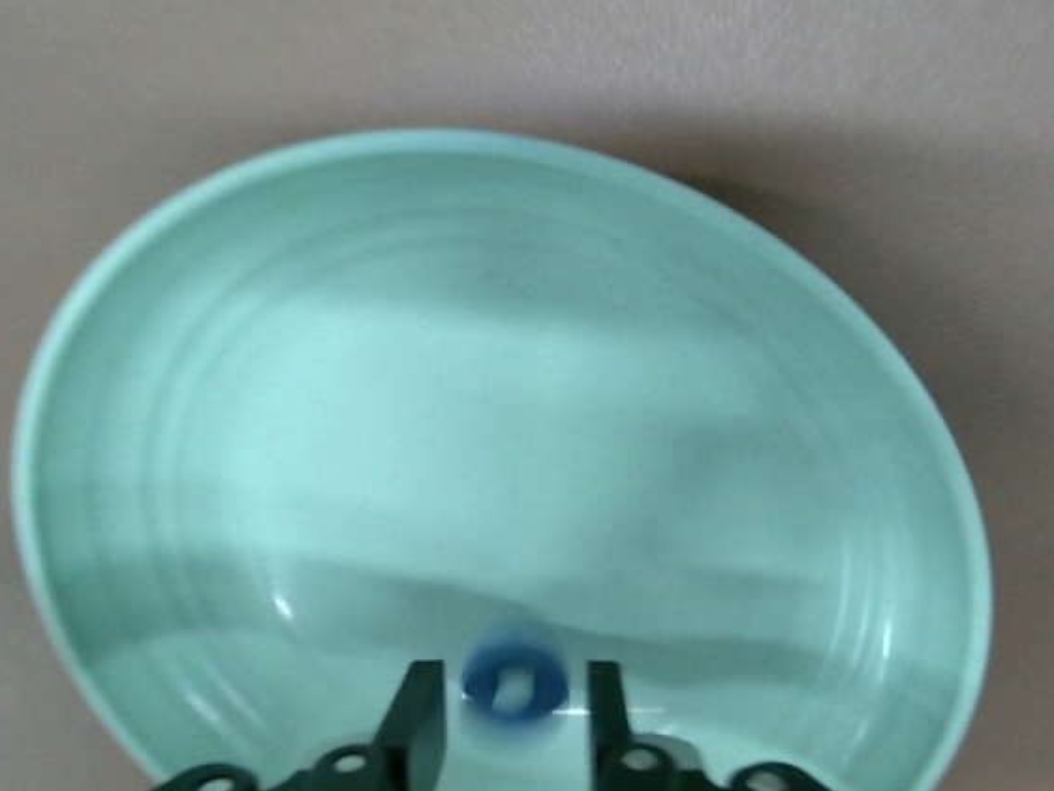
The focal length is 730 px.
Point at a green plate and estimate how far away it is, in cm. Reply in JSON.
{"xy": [399, 395], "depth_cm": 15.4}
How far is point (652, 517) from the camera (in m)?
0.157
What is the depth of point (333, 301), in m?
0.146
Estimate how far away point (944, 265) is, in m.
0.132
